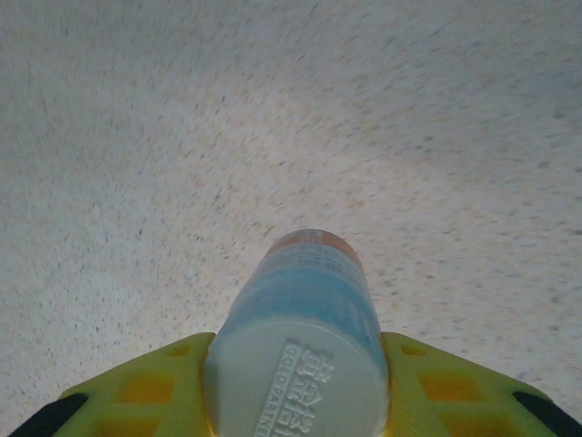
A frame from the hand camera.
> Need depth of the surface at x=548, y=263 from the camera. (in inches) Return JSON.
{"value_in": 8.7}
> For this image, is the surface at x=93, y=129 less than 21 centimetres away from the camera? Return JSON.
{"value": false}
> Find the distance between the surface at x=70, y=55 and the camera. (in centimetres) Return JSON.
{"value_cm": 36.5}
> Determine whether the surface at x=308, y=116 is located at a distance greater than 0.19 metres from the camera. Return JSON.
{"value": true}
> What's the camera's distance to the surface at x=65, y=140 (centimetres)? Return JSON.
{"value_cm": 36.3}
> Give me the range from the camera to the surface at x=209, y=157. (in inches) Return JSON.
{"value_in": 12.0}
